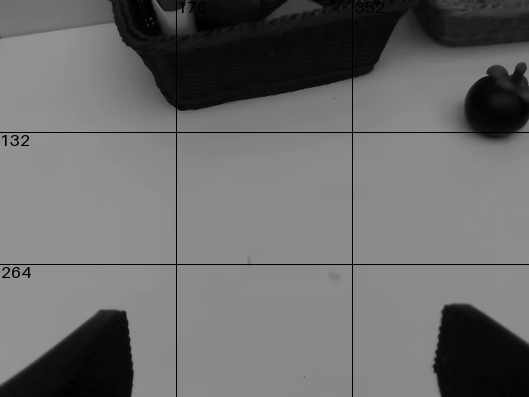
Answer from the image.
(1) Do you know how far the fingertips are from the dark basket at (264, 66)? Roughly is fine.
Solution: about 403mm
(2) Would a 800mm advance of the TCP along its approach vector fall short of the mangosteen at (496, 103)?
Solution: no
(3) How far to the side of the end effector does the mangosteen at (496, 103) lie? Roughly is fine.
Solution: 209mm right
